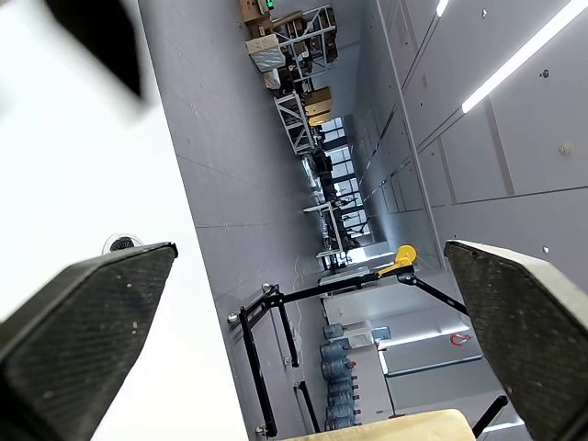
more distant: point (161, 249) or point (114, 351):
Point (161, 249)
